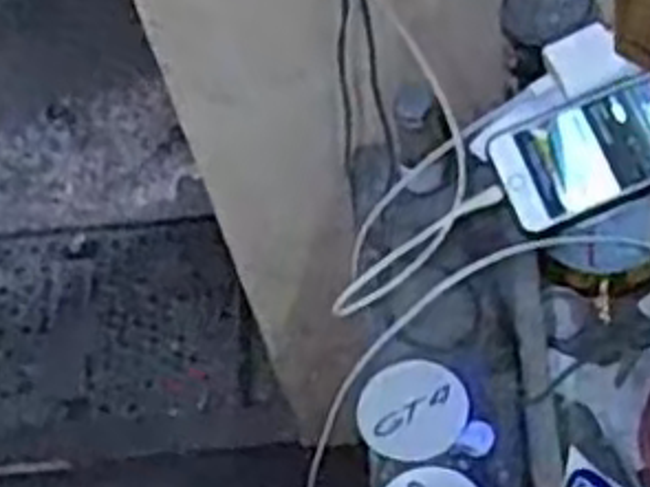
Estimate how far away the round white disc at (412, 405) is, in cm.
88.2
